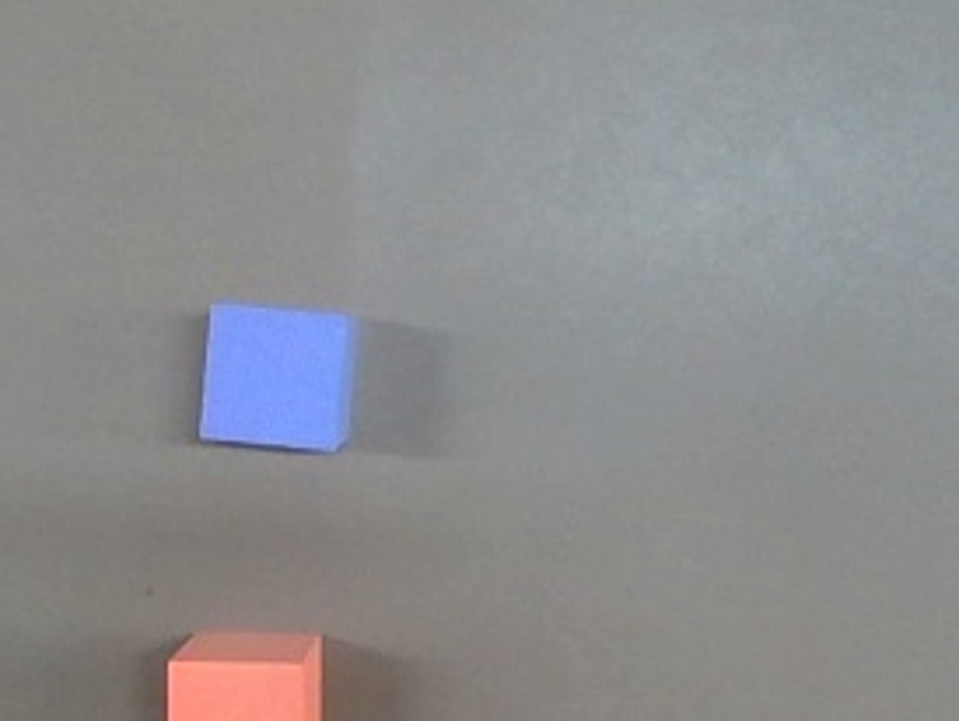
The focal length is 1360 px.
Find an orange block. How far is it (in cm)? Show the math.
Position in the image: (243, 687)
Opposite edges: (169, 712), (320, 712)
Span in pixels = 320 − 169 = 151 px
Physical span ≈ 6.8 cm
Depth = focal length × physical span / span in pixels = 1360 × 6.8 / 151 = 61.2 cm
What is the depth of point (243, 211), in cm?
65.4
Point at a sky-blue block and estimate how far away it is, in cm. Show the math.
Position in the image: (281, 365)
Opposite edges: (208, 372), (351, 383)
Span in pixels = √((351 − 208)² + (383 − 372)²) = 143 px
Physical span ≈ 6.4 cm
Depth = focal length × physical span / span in pixels = 1360 × 6.4 / 143 = 60.9 cm
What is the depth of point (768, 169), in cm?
64.1
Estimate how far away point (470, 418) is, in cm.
65.9
